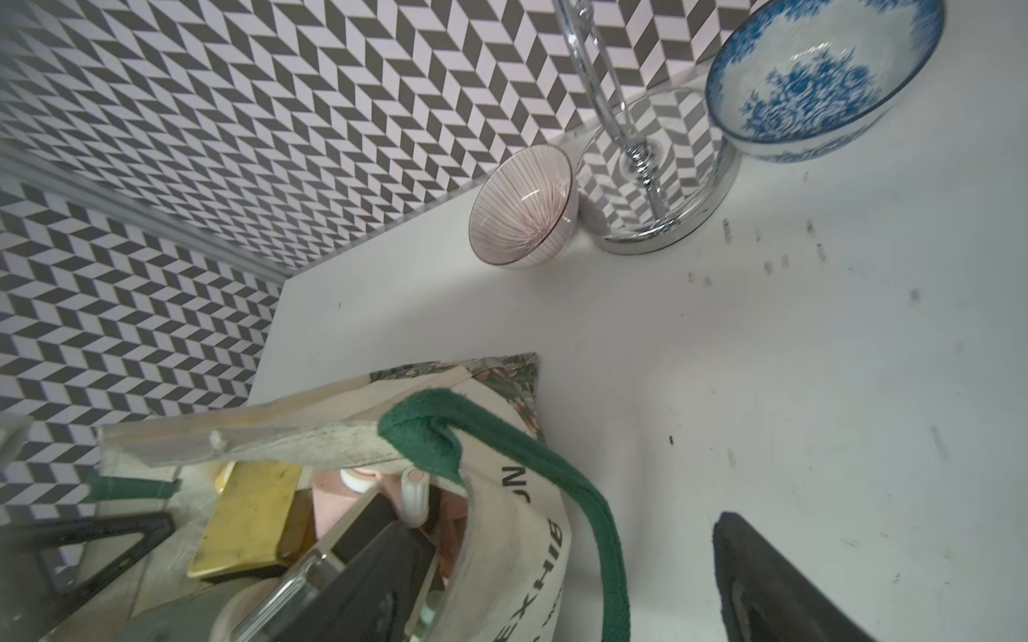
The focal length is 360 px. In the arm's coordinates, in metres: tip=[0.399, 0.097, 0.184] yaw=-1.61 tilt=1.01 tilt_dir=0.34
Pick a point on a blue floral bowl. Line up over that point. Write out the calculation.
Blue floral bowl: at (815, 63)
Spot straight below the gripper: (673, 523)
Offset right in the image ≈ 0.157 m
Offset up in the image ≈ 0.298 m
Image right, in the arm's axes = (cos(yaw), sin(yaw)) = (cos(-1.61), sin(-1.61)) = (-0.039, -0.999)
Image up, in the arm's axes = (-sin(yaw), cos(yaw)) = (0.999, -0.039)
Move = offset right × image right + offset up × image up = 0.157 × (-0.039, -0.999) + 0.298 × (0.999, -0.039) = (0.292, -0.168) m
New position = tip + move = (0.399, 0.097) + (0.292, -0.168) = (0.691, -0.071) m
Distance to move = √(0.292² + (-0.168)²) = 0.337 m
Already lined up (within 0.02 m)? 0.337 ≥ 0.02, so no
